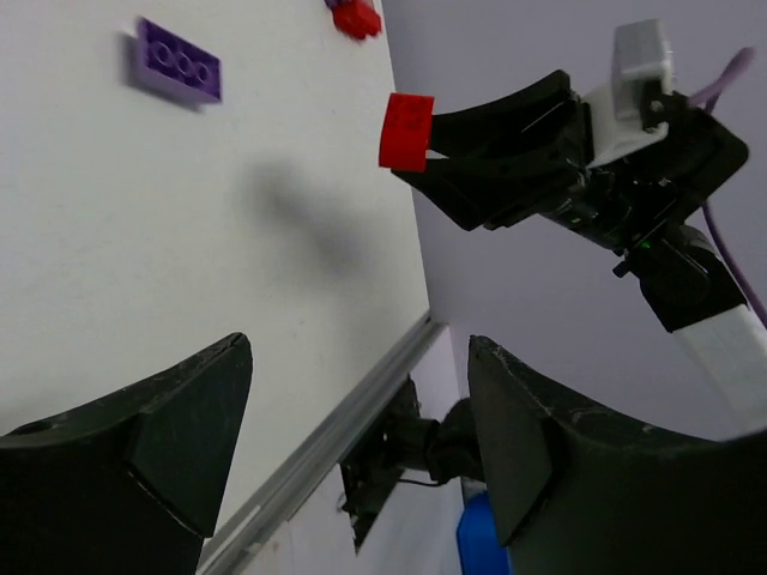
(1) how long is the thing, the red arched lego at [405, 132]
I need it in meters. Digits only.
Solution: 0.054
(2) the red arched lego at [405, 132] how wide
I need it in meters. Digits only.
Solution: 0.032
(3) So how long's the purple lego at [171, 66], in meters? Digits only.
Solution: 0.063
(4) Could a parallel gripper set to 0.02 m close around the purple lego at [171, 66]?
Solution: no
